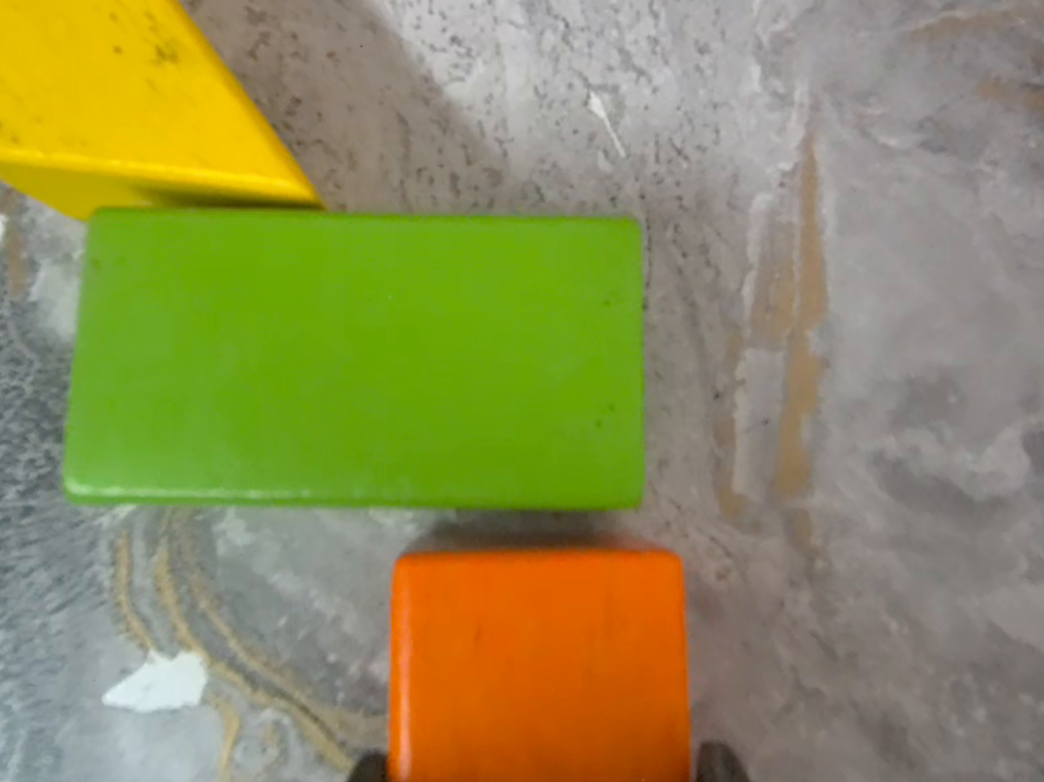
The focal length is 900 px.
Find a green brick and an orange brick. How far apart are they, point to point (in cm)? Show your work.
Green brick: at (301, 354), depth ≈ 9.6 cm
Orange brick: at (542, 674), depth ≈ 8.7 cm
Gap across the image ≈ 3.8 cm
Depth gap = 9.6 − 8.7 = 0.9 cm
Straight-line distance = √(gap across the image² + depth gap²) = √(3.8² + 0.9²) = 3.9 cm
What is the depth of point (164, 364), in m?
0.095
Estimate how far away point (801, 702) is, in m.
0.118
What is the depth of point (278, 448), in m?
0.094
